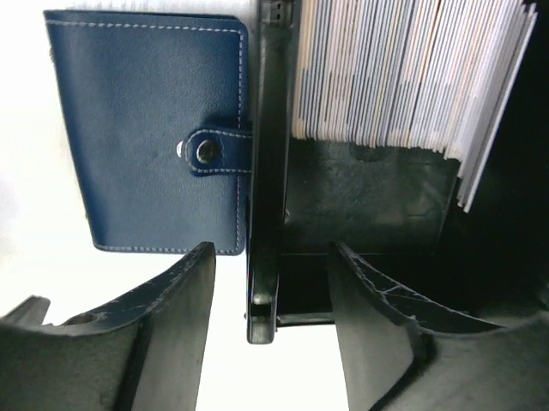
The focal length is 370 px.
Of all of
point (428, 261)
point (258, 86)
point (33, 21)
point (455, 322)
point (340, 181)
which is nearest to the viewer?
point (455, 322)

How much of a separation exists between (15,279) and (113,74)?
5.25 inches

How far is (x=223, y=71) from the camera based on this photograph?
14.8 cm

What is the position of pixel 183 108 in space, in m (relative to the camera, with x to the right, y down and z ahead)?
(-0.038, -0.040, 0.153)

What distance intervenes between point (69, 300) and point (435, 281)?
0.20 metres

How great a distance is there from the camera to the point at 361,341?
88 mm

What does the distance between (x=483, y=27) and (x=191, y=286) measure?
4.03 inches

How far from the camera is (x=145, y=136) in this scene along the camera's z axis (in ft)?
0.51

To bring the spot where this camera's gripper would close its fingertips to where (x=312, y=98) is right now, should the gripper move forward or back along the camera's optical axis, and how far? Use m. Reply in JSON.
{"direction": "back", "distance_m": 0.050}

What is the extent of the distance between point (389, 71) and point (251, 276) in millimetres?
75

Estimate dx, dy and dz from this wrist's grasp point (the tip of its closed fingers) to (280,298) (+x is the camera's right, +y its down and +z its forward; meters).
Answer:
(0.005, 0.029, 0.034)

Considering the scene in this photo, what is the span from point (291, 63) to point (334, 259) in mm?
65

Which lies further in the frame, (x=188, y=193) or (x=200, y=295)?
(x=188, y=193)

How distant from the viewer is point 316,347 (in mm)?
245

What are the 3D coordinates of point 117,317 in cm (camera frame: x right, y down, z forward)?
(-3.2, 2.3, 7.5)

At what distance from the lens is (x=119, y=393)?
0.199 ft

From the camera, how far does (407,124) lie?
10.5 centimetres

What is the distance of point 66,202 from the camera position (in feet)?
0.60

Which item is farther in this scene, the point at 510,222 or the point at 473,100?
the point at 510,222

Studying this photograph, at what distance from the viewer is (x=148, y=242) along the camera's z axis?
0.585 feet

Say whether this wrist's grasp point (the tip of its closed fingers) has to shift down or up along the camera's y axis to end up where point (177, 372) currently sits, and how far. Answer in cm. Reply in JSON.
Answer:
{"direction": "down", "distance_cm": 2.2}

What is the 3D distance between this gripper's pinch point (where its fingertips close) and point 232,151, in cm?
4.3

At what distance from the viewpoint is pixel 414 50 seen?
96mm

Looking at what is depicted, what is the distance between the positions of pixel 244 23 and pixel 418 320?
0.440 feet

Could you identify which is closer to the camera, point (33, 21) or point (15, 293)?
point (33, 21)

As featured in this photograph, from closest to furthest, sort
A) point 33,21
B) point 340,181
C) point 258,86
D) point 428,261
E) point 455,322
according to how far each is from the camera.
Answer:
point 455,322
point 258,86
point 33,21
point 340,181
point 428,261

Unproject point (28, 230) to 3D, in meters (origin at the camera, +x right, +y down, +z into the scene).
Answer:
(-0.126, 0.013, 0.188)
